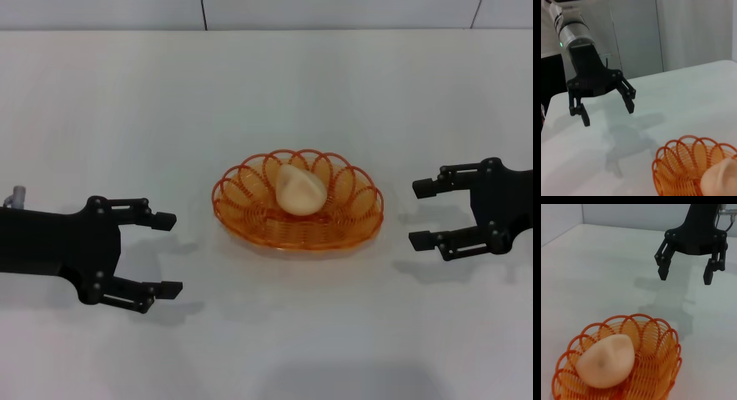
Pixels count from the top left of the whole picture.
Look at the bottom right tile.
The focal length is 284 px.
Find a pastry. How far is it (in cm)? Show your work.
Position in the image: (606, 361)
Edges: (581, 378), (633, 348)
Size in the image = sqrt((633 - 581)^2 + (378 - 348)^2) = 60 px
Physical size ≈ 7.0 cm
Distance from the camera = focal length * physical size / size in the image = 284 * 7.0 / 60 = 33.1 cm
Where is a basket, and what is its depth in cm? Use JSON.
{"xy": [660, 363], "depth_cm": 36.5}
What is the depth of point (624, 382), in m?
0.340
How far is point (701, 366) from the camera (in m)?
0.380
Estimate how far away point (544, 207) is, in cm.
70.8
